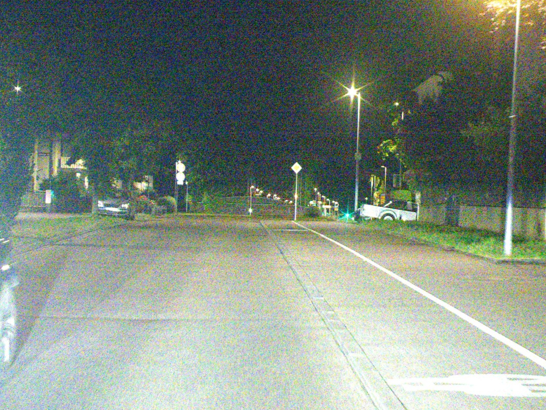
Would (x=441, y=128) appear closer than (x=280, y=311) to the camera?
No

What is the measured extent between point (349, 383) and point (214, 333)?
3.75m

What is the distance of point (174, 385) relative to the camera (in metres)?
10.4

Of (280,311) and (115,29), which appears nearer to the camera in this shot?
(280,311)

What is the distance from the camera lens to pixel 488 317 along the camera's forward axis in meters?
15.7

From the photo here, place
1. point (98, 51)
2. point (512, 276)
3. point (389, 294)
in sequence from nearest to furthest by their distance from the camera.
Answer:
point (389, 294), point (512, 276), point (98, 51)

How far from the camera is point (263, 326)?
48.8 ft

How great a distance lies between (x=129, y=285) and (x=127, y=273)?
9.92 ft

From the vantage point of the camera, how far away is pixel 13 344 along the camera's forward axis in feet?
35.6

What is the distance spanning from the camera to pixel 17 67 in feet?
109

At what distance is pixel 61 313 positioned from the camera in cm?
1596

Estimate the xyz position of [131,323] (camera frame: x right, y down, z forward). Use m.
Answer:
(-1.56, 1.28, 15.12)

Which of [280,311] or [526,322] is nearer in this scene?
[526,322]

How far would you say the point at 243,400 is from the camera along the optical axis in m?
9.83

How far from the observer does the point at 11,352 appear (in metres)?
10.8

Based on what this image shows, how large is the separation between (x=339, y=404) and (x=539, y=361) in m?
2.88

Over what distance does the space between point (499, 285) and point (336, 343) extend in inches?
309

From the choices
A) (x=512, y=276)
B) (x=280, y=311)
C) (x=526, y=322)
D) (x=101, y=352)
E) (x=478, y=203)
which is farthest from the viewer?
(x=478, y=203)

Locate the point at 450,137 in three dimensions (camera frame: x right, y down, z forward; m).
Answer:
(6.65, -2.52, 51.63)

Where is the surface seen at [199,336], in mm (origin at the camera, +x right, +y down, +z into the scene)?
(-734, 1302, 13784)

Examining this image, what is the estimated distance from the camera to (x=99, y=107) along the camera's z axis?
54.5 metres

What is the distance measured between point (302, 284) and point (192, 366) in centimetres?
951

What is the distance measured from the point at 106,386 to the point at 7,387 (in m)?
0.75
